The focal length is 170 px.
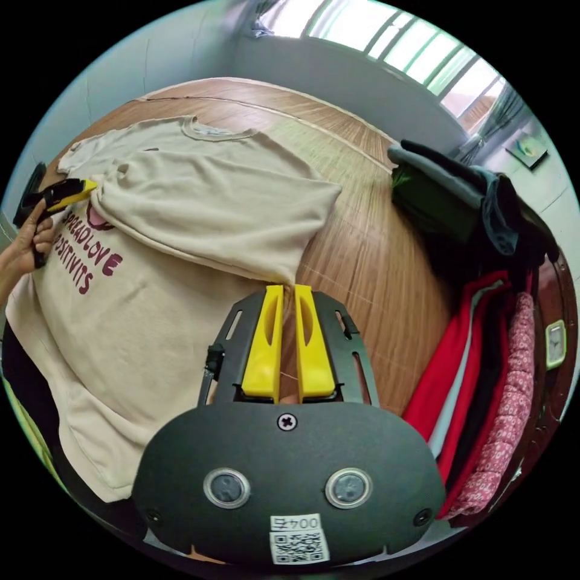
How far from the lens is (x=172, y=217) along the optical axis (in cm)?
15.6

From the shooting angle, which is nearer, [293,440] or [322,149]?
[293,440]

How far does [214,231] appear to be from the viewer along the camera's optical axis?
171 mm

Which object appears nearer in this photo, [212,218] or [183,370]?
[183,370]

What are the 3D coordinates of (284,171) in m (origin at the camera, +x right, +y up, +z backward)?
(-0.010, 0.207, -0.240)

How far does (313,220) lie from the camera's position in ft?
0.70

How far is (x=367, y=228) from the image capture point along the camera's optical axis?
0.850ft

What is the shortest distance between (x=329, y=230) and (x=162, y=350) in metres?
0.25

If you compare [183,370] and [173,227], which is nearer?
[183,370]

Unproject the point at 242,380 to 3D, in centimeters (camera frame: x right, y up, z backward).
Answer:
(-2.0, -3.6, -6.3)

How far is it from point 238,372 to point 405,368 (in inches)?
9.86

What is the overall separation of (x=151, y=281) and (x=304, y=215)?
0.20 m

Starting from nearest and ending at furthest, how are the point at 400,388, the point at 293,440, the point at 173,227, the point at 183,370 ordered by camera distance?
the point at 293,440 → the point at 183,370 → the point at 173,227 → the point at 400,388

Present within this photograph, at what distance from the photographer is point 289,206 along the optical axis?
215 millimetres

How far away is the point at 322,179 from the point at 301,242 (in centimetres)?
15.3

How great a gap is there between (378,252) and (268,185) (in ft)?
0.66

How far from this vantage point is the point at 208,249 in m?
0.15

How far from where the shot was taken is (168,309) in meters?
0.14

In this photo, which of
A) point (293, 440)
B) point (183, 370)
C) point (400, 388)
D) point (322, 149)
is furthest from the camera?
point (322, 149)

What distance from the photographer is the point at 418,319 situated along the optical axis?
0.24 meters

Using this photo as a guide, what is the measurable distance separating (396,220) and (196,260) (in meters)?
0.38

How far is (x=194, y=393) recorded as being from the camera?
11.9 centimetres

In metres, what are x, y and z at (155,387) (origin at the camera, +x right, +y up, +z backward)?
(-0.124, -0.086, -0.110)
